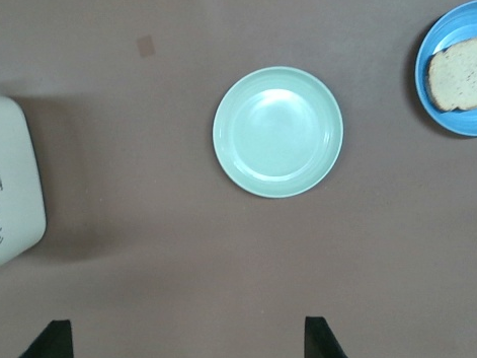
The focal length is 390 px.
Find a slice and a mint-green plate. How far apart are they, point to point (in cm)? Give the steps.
Slice: at (474, 73), depth ≈ 58.2 cm
Mint-green plate: at (279, 123), depth ≈ 61.5 cm
Offset in the image plane ≈ 29.7 cm
Depth offset = 61.5 - 58.2 = 3.3 cm
Distance = √(offset in the image plane² + depth offset²) = √(29.7² + 3.3²) = 29.9 cm
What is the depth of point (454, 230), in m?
0.64
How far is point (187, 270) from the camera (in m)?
0.66
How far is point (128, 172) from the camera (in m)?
0.64
